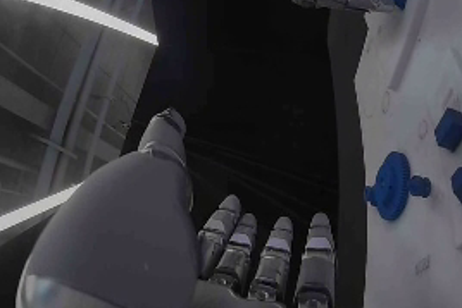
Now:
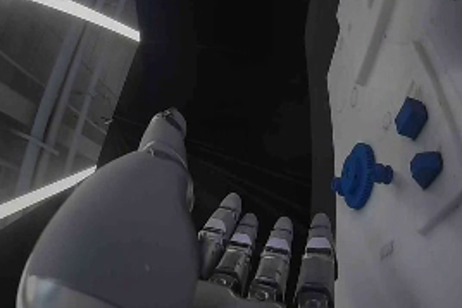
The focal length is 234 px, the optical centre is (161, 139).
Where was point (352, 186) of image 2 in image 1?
[387, 197]
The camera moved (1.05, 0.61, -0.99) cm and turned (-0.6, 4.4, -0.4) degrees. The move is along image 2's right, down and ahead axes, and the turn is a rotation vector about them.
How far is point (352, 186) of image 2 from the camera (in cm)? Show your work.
Same point in image 1: (387, 197)
Lens distortion: too large to triangulate
Depth by eye ≈ 16.9 cm
